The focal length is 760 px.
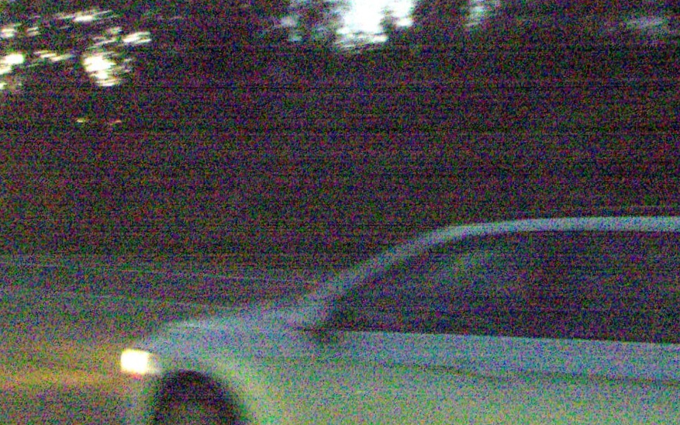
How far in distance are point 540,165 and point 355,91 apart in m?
16.4

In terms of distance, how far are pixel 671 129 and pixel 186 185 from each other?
1706 cm

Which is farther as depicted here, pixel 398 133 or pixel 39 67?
pixel 39 67

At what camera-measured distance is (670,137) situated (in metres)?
20.1

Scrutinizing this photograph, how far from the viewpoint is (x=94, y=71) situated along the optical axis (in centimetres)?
4539

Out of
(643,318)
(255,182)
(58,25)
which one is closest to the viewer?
(643,318)

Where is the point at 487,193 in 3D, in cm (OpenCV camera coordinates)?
(419, -52, 2158)

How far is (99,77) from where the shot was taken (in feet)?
150

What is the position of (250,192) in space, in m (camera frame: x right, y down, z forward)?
(-3.10, -0.68, 26.64)

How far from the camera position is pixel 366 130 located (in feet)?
109

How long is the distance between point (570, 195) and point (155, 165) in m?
17.7

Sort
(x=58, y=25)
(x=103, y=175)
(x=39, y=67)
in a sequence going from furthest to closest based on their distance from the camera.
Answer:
1. (x=39, y=67)
2. (x=58, y=25)
3. (x=103, y=175)

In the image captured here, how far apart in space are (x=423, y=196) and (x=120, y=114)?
28.1 m

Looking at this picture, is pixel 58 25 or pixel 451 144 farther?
pixel 58 25

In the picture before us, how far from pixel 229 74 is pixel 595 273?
41.6 m

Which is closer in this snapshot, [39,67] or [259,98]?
[259,98]

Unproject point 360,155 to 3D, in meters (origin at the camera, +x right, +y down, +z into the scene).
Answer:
(0.71, -1.91, 26.44)

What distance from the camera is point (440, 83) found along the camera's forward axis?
3326 centimetres

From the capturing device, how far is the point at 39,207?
103 feet

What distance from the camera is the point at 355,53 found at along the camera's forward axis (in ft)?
191

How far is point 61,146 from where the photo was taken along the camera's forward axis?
49223 mm

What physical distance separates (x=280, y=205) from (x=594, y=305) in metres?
22.8

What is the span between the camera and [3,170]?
117ft
